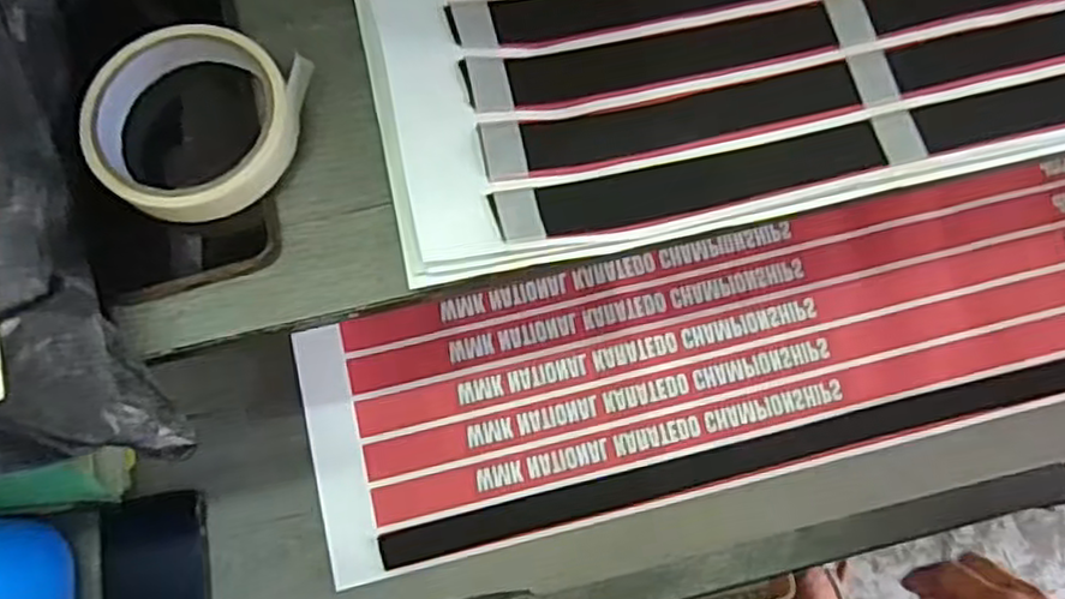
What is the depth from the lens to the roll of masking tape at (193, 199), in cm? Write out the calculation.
Edges: (79, 124), (302, 124)
Physical size across the view ≈ 10.4 cm
Size in pixels = 302 - 79 = 223 px
Focal length ≈ 790 px
Depth = focal length × physical size / size in pixels = 790 × 10.4 / 223 = 36.8 cm
